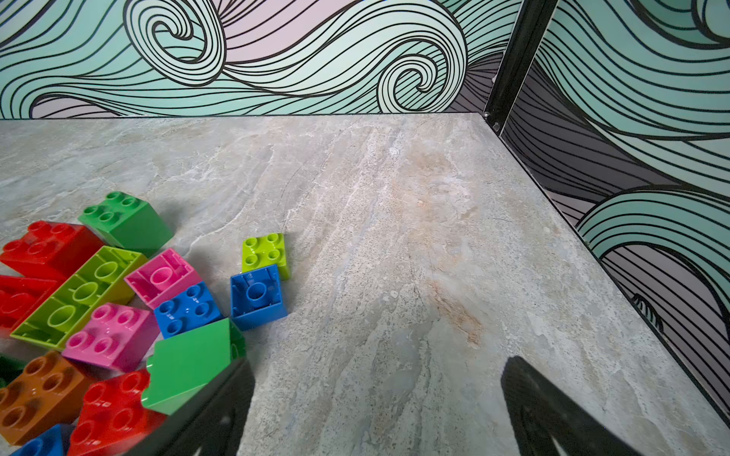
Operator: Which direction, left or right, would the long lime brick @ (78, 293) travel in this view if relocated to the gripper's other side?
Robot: right
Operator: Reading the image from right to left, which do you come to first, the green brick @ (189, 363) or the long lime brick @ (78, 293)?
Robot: the green brick
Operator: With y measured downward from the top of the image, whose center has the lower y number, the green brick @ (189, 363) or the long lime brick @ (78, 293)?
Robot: the long lime brick
